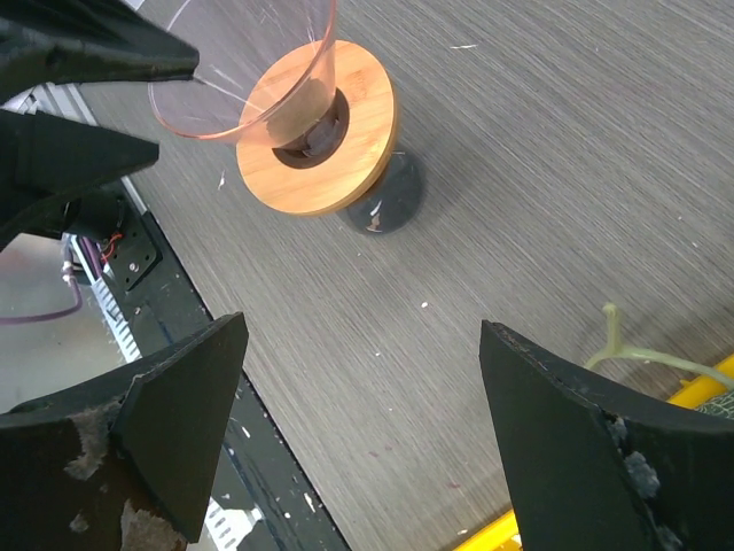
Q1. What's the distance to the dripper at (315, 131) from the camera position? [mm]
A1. 276

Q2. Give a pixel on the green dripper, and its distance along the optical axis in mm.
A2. not visible

